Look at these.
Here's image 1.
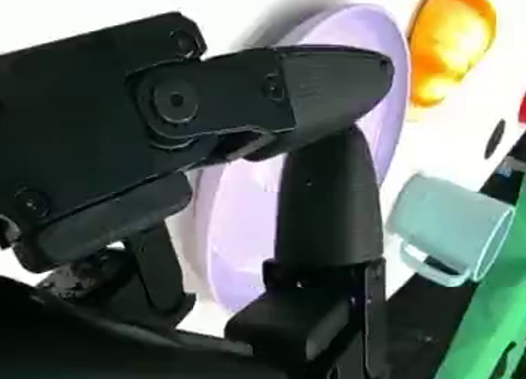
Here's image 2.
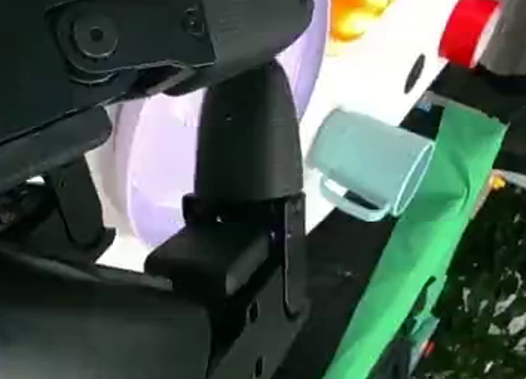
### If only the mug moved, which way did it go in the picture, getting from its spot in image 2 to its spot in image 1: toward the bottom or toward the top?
toward the bottom

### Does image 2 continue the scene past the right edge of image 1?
yes

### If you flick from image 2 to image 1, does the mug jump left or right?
right

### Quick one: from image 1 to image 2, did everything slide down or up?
up

